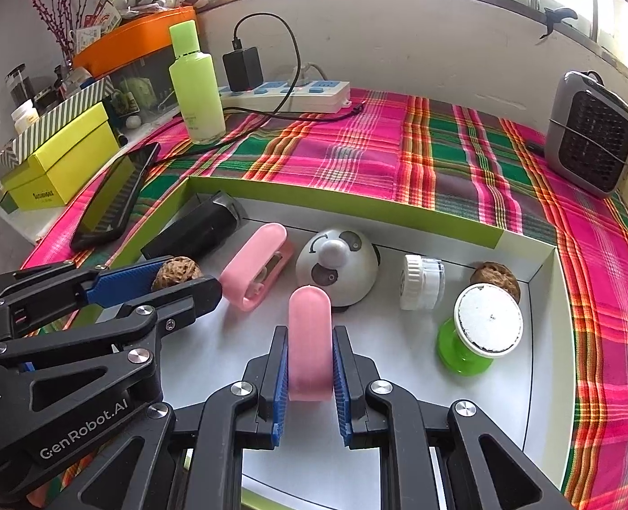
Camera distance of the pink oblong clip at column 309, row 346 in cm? Estimated at 10.3 cm.
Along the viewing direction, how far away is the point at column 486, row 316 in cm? Its depth is about 9.6 cm.
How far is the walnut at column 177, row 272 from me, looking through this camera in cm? Roughly 12.4 cm.
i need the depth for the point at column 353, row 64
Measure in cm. Around 41.5 cm.
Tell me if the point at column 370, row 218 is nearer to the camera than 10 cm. no
